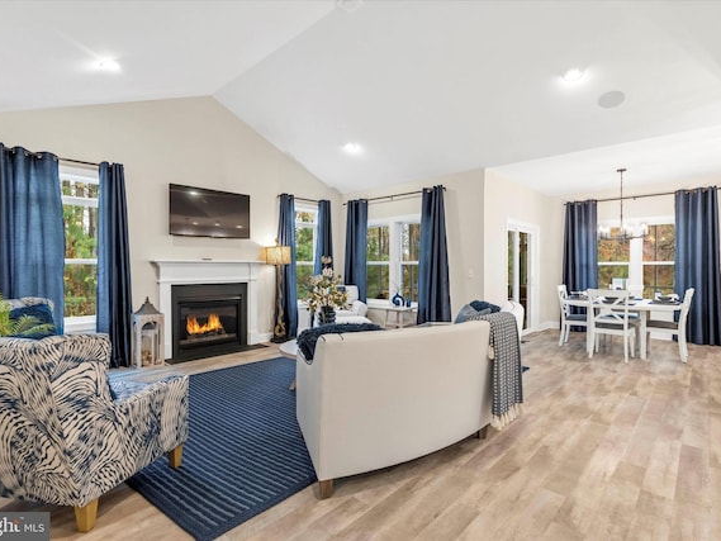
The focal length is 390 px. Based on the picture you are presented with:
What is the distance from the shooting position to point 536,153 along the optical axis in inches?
192

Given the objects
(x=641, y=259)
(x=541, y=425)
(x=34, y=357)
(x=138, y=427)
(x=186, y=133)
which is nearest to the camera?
(x=34, y=357)

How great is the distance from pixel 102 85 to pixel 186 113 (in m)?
1.62

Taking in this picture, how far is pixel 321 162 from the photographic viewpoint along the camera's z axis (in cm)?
629

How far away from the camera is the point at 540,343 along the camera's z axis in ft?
19.2

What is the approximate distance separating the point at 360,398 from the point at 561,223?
6.63m

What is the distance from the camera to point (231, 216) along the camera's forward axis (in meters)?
5.66

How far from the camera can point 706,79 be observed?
3.39 meters

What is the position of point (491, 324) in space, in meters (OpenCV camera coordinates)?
(0.86, 0.36, 2.54)

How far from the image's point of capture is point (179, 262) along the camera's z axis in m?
5.09

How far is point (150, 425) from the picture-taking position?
2022 mm

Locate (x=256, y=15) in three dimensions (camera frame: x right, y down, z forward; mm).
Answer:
(-851, -2092, 3216)

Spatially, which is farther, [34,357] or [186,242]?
[186,242]

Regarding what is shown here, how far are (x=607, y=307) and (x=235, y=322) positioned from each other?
5.12m

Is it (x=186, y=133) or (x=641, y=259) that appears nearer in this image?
(x=186, y=133)

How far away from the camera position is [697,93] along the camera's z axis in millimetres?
3544

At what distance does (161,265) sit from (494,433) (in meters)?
4.28

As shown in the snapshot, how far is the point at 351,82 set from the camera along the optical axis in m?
4.41

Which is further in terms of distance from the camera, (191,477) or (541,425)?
(541,425)

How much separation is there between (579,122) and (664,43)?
106cm

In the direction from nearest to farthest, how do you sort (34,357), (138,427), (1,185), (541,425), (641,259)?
(34,357), (138,427), (541,425), (1,185), (641,259)

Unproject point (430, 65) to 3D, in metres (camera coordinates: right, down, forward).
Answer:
(0.70, -2.07, 3.91)

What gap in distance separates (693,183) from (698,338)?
2.37 m
